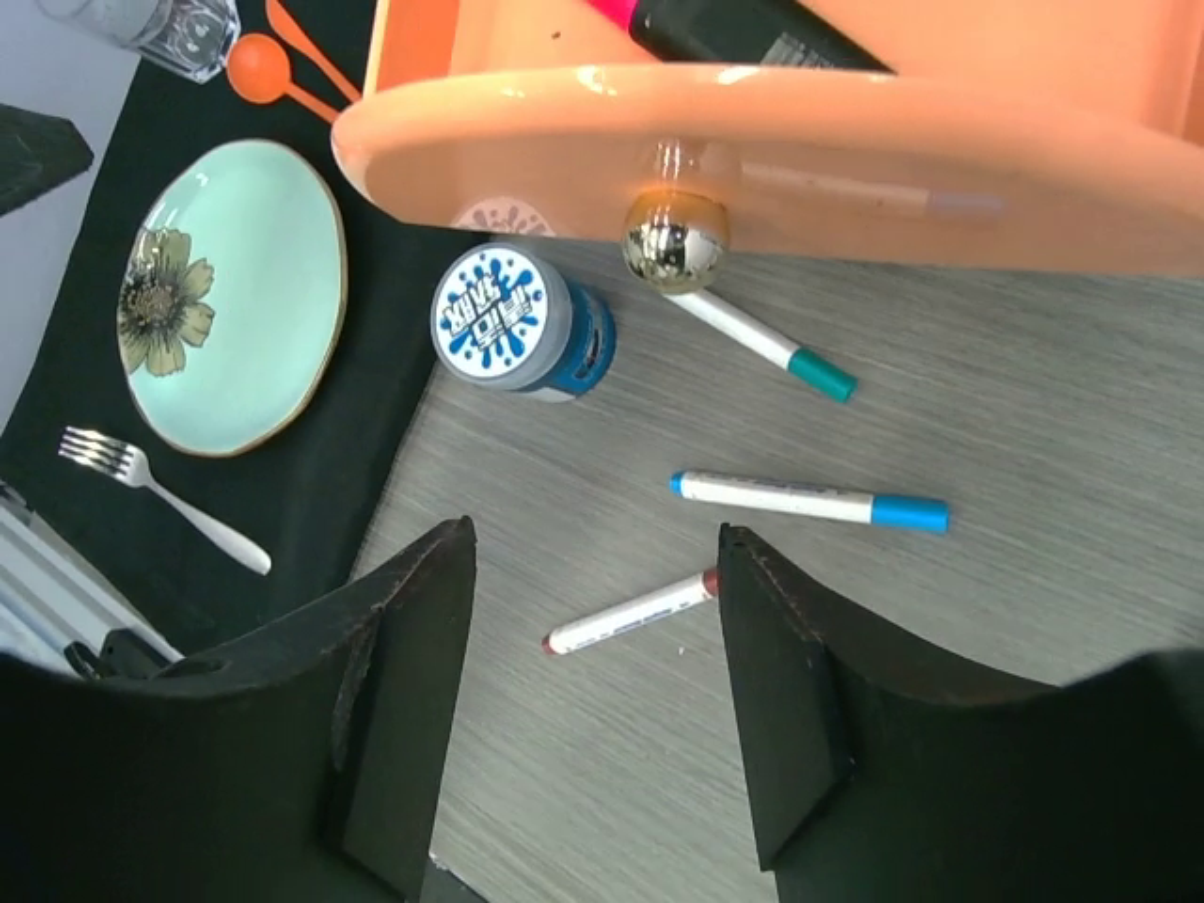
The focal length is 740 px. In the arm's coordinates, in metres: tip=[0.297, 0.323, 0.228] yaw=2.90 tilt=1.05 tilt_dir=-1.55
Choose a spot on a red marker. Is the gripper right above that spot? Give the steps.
Red marker: pixel (631, 614)
Spot straight below the gripper: (784, 541)
Error right in the image ≈ -0.071 m
Error up in the image ≈ -0.036 m
Image right, in the arm's axes = (cos(yaw), sin(yaw)) = (cos(2.90), sin(2.90)) = (-0.971, 0.239)
Image up, in the arm's axes = (-sin(yaw), cos(yaw)) = (-0.239, -0.971)
Move = error right * image right + error up * image up = -0.071 * (-0.971, 0.239) + (-0.036) * (-0.239, -0.971) = (0.078, 0.018) m
Target = tip + move = (0.297, 0.323) + (0.078, 0.018) = (0.375, 0.341) m
Length of the move = sqrt(0.078^2 + 0.018^2) = 0.080 m
Lined up (within 0.02 m)? 0.080 >= 0.02, so no
